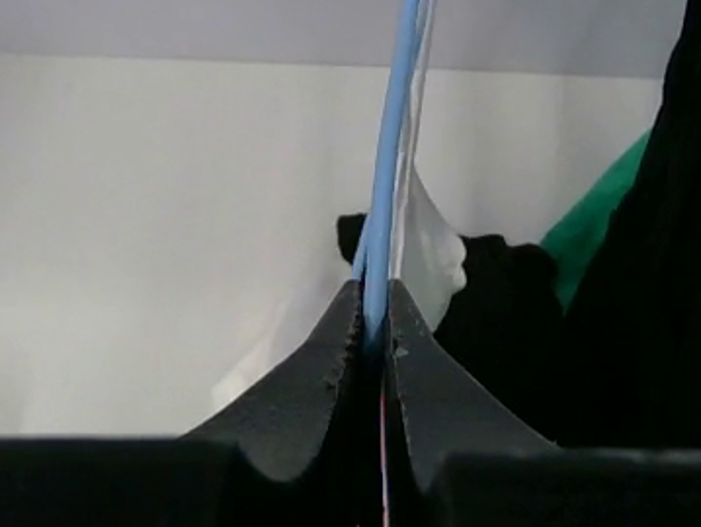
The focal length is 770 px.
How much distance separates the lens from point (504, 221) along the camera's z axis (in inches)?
24.02

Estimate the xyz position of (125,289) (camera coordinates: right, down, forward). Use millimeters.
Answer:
(-175, 19, 612)

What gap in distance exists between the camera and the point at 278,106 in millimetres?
680

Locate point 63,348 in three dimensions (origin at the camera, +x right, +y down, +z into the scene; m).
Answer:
(-0.216, 0.063, 0.595)

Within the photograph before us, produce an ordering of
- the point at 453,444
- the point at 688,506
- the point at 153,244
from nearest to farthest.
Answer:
the point at 688,506, the point at 453,444, the point at 153,244

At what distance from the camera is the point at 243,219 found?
63.1cm

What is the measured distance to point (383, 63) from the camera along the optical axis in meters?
0.684

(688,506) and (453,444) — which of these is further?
(453,444)

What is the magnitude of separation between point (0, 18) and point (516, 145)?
477mm

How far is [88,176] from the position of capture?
2.179 feet

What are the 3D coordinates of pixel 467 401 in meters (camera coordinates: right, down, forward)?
(0.014, 0.016, 0.090)

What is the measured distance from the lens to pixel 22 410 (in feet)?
1.891

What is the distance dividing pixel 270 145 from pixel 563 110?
0.258 m

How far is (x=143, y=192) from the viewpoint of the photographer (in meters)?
0.652

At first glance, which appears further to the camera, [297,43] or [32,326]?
[297,43]

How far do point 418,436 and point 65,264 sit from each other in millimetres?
597

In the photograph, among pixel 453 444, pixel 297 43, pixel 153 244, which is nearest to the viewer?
pixel 453 444

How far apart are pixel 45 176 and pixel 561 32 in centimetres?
45.9

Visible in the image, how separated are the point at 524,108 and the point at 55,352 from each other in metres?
0.430

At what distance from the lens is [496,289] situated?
48.9cm

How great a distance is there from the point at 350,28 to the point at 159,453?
649mm

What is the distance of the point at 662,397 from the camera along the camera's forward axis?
0.352 m

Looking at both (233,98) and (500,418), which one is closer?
(500,418)
